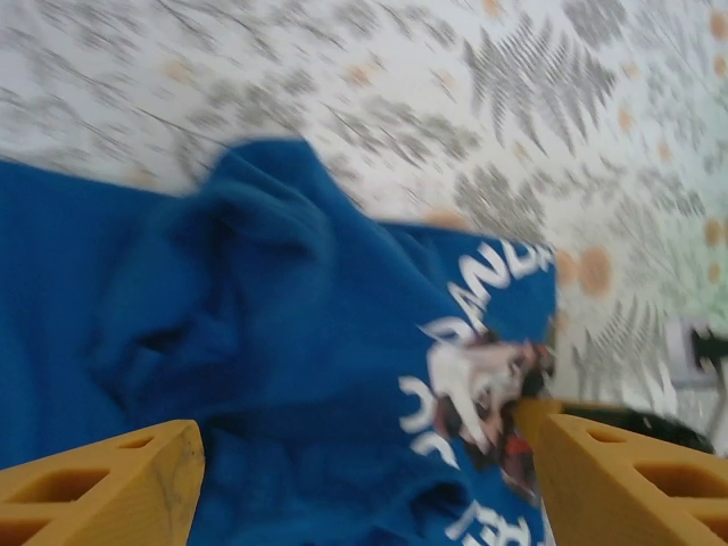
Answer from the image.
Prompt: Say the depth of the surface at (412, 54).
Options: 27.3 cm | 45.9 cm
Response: 27.3 cm

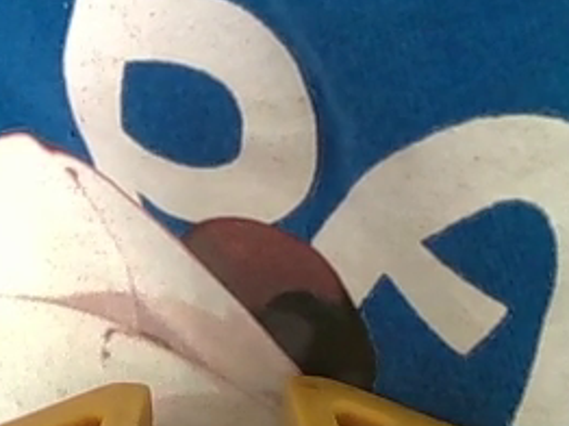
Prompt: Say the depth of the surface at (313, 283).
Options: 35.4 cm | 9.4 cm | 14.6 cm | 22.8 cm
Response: 9.4 cm

